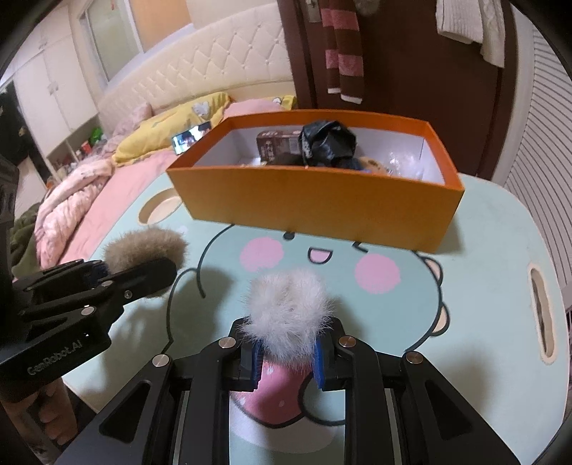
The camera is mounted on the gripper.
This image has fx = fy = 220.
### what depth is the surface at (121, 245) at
10.8 cm

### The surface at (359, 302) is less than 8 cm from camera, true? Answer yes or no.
No

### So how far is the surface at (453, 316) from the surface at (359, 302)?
7.6 cm

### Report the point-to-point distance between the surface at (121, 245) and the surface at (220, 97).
89.4 cm

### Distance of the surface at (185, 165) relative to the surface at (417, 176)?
24.6 cm

